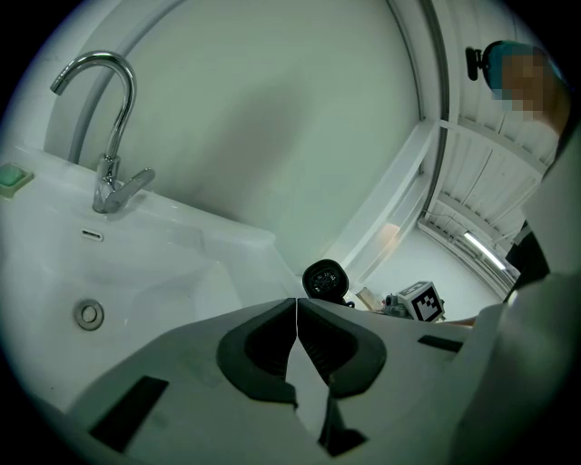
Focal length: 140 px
Looking through the camera, pixel column 292, row 114 is about 41 cm away.
Pixel column 191, row 180 appears at a camera distance of 37 cm.
Pixel column 178, row 180 appears at a camera distance of 35 cm.
